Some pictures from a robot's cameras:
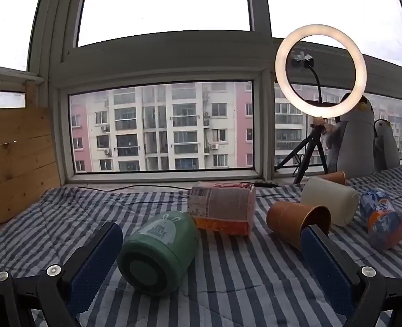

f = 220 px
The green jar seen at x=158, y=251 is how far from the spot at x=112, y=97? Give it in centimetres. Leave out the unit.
60.1

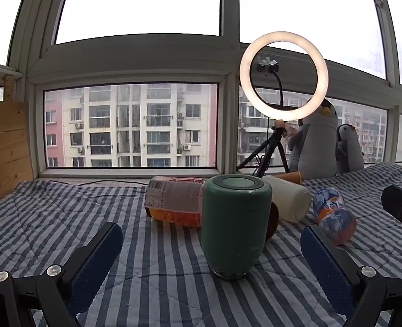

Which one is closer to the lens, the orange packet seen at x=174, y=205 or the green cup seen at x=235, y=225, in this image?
green cup

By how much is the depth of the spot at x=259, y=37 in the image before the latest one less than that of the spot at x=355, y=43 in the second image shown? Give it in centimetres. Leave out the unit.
15.1

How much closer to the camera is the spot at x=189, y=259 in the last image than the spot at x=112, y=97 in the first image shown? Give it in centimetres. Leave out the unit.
37.6

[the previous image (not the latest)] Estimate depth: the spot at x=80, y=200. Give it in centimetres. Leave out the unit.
47.3

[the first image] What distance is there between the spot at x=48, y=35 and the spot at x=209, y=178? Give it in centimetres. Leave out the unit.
75.5

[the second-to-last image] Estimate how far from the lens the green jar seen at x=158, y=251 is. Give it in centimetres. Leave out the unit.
19.8

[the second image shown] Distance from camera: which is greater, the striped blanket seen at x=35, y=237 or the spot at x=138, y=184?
spot at x=138, y=184

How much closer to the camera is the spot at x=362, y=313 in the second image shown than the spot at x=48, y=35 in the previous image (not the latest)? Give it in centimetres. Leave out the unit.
47.6

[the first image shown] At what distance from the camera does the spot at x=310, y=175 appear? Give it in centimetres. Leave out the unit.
65.1

